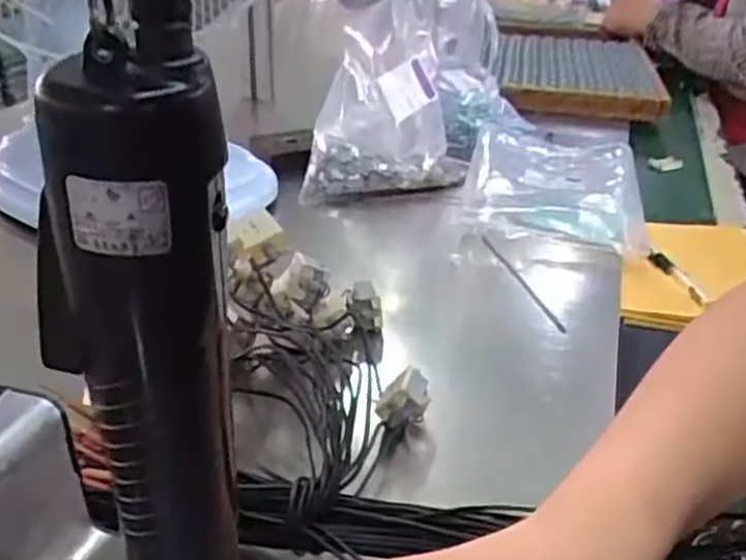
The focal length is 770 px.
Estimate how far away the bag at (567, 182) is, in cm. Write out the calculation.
Endpoints: (468, 173), (643, 208)
True span: about 19.5 cm
Span in pixels = sqrt((643 - 468)^2 + (208 - 173)^2) = 178 px
Distance = focal length * true span / span in pixels = 770 * 19.5 / 178 = 84.4 cm
